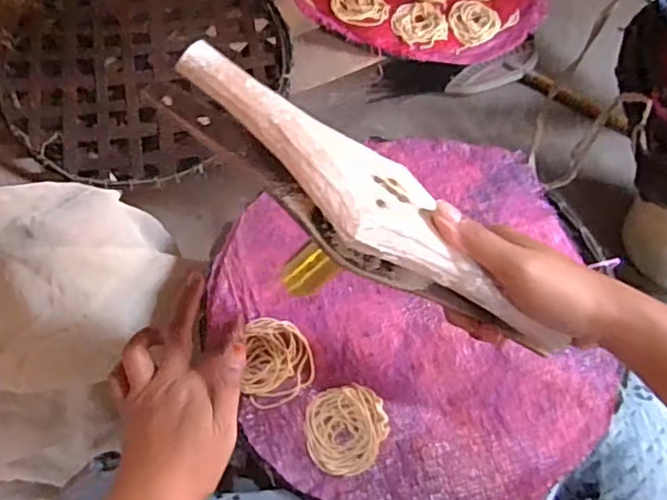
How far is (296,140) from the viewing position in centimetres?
36.5

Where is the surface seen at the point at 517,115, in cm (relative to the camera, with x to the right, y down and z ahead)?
(34.7, -25.8, 117.9)

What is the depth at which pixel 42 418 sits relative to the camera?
0.625m

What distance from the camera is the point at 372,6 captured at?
79.3cm

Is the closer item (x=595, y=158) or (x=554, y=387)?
(x=554, y=387)

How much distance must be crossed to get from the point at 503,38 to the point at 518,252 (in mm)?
514

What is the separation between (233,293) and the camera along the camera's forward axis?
53.9cm

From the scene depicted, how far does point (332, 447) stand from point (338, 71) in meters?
0.486

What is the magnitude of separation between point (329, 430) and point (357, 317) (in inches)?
4.03

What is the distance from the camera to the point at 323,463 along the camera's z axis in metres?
0.460

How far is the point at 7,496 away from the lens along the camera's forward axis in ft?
2.563

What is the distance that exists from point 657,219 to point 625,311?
60.8 centimetres

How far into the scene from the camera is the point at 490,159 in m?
0.618

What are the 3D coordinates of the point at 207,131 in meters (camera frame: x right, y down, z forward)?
(-0.080, -0.075, 0.383)

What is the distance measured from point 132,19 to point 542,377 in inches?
24.87

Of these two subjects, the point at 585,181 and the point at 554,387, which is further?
the point at 585,181

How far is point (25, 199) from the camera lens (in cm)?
57.9

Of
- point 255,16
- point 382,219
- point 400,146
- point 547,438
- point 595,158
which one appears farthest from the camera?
point 595,158

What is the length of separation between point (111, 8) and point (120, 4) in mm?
13

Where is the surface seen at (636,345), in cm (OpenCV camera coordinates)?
(17.4, 5.5, 36.9)

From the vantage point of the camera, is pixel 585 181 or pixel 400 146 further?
pixel 585 181

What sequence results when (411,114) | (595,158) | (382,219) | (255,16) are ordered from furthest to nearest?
(411,114) → (595,158) → (255,16) → (382,219)

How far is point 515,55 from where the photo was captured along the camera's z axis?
1218 millimetres
